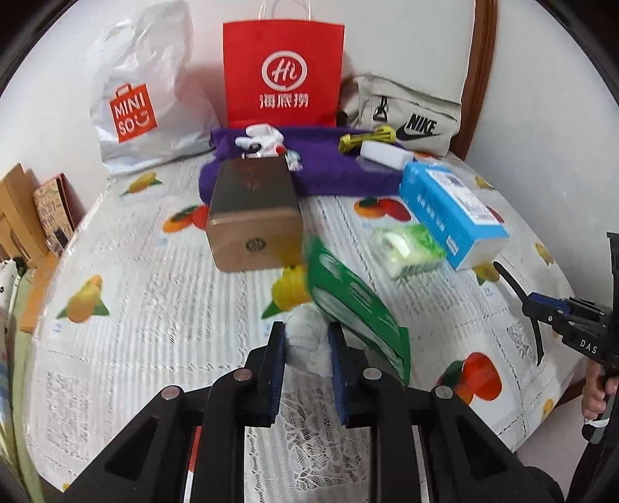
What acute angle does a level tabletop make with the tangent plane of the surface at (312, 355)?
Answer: 49°
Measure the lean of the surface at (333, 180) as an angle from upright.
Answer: 11°
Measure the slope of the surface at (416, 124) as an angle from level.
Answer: 76°
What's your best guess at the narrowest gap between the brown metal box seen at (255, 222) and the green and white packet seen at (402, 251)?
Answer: 2.9 in
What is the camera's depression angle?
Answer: 46°
